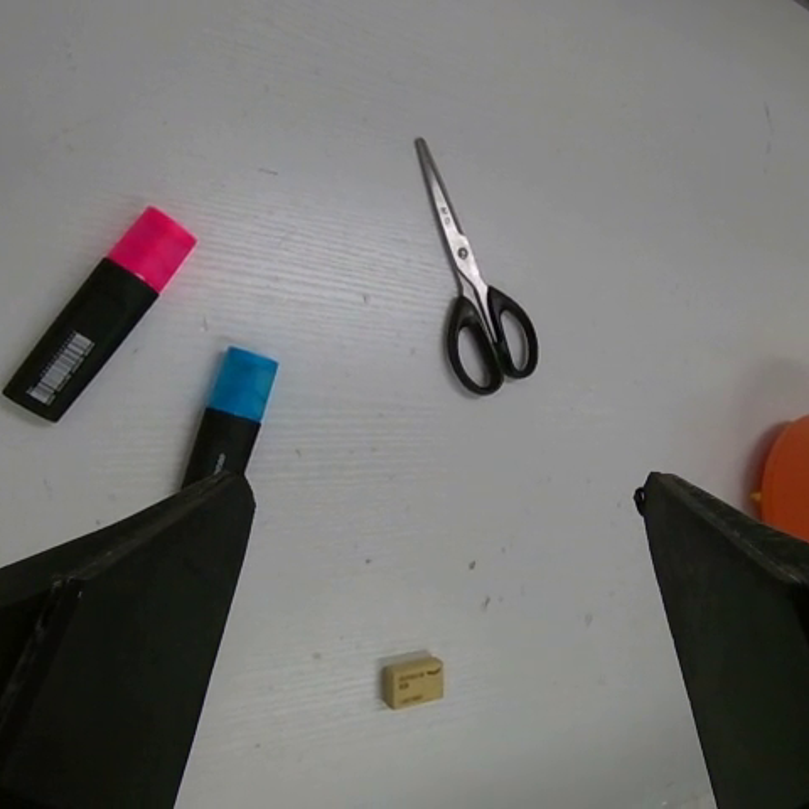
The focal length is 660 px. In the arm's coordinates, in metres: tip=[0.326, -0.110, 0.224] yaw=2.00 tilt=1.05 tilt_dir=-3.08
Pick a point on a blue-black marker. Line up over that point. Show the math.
Blue-black marker: at (233, 417)
Spot straight below the gripper: (230, 466)
Error right in the picture ≈ -0.002 m
Error up in the picture ≈ 0.024 m
Picture right, in the arm's axes = (cos(yaw), sin(yaw)) = (cos(2.00), sin(2.00)) = (-0.416, 0.909)
Picture up, in the arm's axes = (-sin(yaw), cos(yaw)) = (-0.909, -0.416)
Move = error right × picture right + error up × picture up = -0.002 × (-0.416, 0.909) + 0.024 × (-0.909, -0.416) = (-0.021, -0.012) m
New position = tip + move = (0.326, -0.110) + (-0.021, -0.012) = (0.305, -0.122) m
Distance to move = √((-0.021)² + (-0.012)²) = 0.024 m
Lined up before moving (within 0.02 m)? 0.024 ≥ 0.02, so no
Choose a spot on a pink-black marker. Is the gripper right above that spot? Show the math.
Pink-black marker: at (127, 282)
Spot straight below the gripper: (230, 466)
Error right in the picture ≈ -0.050 m
Error up in the picture ≈ 0.082 m
Picture right, in the arm's axes = (cos(yaw), sin(yaw)) = (cos(2.00), sin(2.00)) = (-0.416, 0.909)
Picture up, in the arm's axes = (-sin(yaw), cos(yaw)) = (-0.909, -0.416)
Move = error right × picture right + error up × picture up = -0.050 × (-0.416, 0.909) + 0.082 × (-0.909, -0.416) = (-0.054, -0.080) m
New position = tip + move = (0.326, -0.110) + (-0.054, -0.080) = (0.272, -0.190) m
Distance to move = √((-0.054)² + (-0.080)²) = 0.097 m
Lined up (within 0.02 m)? 0.097 ≥ 0.02, so no
